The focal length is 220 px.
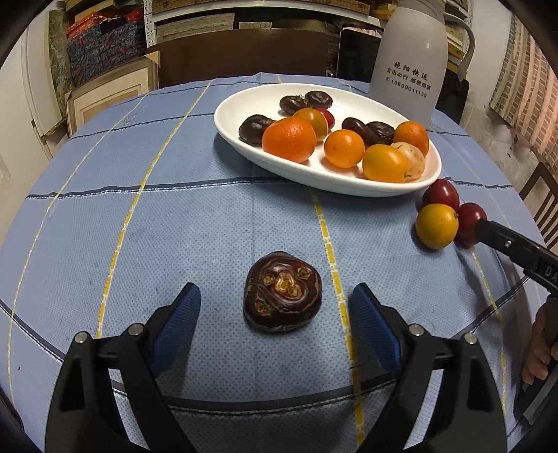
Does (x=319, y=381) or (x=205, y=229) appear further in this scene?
(x=205, y=229)

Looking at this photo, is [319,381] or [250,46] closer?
[319,381]

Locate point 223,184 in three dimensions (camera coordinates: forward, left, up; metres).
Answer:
(0.177, 0.045, 0.039)

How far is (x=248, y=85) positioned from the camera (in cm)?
36.6

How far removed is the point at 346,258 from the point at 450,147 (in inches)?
14.06

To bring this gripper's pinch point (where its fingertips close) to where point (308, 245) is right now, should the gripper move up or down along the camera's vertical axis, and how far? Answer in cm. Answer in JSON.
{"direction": "up", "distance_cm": 2.4}

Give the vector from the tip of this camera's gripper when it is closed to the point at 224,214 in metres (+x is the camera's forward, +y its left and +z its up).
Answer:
(0.026, 0.038, 0.046)

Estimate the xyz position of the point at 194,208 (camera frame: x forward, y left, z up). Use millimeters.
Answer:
(159, 63, 17)

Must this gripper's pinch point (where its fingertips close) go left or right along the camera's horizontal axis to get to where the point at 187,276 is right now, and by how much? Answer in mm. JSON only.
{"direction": "left", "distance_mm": 56}

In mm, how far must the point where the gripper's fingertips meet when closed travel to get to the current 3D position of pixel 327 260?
38

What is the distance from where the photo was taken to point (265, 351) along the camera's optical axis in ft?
0.331

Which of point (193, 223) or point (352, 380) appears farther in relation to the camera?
point (193, 223)

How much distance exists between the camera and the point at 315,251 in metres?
0.140

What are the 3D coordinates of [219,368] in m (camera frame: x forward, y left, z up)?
(0.093, 0.030, -0.073)

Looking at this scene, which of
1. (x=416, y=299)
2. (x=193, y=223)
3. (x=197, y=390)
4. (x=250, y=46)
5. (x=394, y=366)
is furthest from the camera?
(x=250, y=46)

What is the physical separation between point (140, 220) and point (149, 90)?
3.338 feet

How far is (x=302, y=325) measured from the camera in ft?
0.362

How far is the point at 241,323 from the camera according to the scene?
0.110 m

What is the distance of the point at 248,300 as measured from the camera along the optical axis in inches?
3.95

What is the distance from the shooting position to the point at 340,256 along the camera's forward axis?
13.8 centimetres

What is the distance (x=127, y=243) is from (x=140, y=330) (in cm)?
10.0

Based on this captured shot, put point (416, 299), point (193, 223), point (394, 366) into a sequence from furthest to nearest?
1. point (193, 223)
2. point (416, 299)
3. point (394, 366)

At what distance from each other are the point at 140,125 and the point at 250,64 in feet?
2.694

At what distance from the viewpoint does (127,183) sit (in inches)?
7.01

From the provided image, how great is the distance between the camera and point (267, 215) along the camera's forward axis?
0.515 ft

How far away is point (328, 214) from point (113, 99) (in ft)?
3.988

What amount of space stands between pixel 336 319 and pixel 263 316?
45 millimetres
